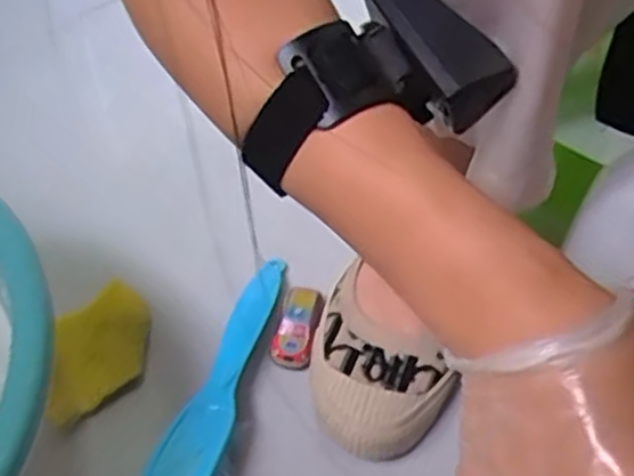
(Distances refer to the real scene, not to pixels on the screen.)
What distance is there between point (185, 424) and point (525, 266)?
0.896ft

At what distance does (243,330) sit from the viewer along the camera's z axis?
1.707ft

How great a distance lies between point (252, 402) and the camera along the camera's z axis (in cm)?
48.7

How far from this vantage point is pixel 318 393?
18.67 inches

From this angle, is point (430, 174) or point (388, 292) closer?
point (430, 174)

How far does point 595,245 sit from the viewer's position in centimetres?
41.1

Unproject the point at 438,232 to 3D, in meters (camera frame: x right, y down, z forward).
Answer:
(0.041, -0.001, 0.264)

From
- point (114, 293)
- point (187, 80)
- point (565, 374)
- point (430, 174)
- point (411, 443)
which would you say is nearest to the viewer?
point (565, 374)

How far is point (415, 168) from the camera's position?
0.268m

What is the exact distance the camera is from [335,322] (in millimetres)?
504

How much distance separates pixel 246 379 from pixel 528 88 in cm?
27.4

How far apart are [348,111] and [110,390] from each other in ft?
0.992

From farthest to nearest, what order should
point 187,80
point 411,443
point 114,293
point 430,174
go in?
point 114,293, point 411,443, point 187,80, point 430,174

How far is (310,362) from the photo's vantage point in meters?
0.499

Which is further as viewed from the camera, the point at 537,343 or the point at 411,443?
the point at 411,443

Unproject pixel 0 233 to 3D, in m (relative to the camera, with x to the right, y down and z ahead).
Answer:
(-0.188, -0.003, 0.430)

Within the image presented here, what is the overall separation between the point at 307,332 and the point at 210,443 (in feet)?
0.366

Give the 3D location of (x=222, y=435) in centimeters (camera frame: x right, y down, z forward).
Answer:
(-5.8, 12.2, 45.0)

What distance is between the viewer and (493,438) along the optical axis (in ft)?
0.850

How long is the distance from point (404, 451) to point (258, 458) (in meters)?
0.093

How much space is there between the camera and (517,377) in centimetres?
25.1
